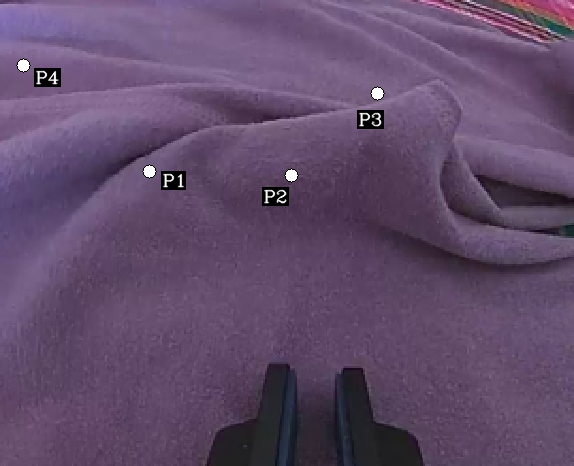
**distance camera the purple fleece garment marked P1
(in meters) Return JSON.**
{"answer_m": 0.144}

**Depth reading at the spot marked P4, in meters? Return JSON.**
{"answer_m": 0.183}

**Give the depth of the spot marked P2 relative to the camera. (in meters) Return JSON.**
{"answer_m": 0.149}

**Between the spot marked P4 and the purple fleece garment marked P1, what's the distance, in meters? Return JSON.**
{"answer_m": 0.090}

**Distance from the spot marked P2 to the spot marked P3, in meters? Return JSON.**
{"answer_m": 0.101}

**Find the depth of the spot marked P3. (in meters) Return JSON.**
{"answer_m": 0.230}

